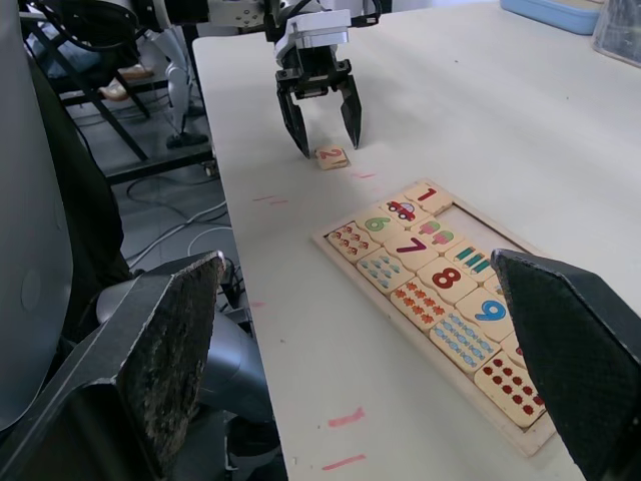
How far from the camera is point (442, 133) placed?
418mm

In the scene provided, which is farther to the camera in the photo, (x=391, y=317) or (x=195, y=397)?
(x=391, y=317)

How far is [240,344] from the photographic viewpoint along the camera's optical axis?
489mm

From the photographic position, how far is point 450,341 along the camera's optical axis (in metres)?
0.239

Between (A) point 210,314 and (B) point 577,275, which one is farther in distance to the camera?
(A) point 210,314

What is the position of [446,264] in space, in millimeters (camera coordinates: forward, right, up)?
(283, 92, -18)

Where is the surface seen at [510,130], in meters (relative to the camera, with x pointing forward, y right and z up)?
(0.413, 0.203, 0.115)

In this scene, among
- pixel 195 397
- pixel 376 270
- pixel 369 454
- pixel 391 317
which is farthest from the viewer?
pixel 376 270

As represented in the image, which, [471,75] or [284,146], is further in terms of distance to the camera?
[471,75]

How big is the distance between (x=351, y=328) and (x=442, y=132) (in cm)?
26.3

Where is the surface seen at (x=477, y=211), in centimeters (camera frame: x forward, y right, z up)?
(32.3, 13.1, 2.2)

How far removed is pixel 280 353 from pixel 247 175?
0.203m

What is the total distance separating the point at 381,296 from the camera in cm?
26.9

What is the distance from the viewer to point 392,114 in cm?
45.6

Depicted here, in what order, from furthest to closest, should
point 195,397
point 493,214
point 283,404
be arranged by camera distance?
point 493,214 > point 283,404 > point 195,397

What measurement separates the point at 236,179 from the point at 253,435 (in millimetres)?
409

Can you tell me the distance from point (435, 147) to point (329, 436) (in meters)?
0.299

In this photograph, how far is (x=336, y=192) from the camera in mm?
360

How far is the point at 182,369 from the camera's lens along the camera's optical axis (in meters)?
0.076

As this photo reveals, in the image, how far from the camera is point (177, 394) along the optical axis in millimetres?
73

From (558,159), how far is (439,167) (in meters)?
0.113

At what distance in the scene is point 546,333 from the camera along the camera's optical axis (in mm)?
78

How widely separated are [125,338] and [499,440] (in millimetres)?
204
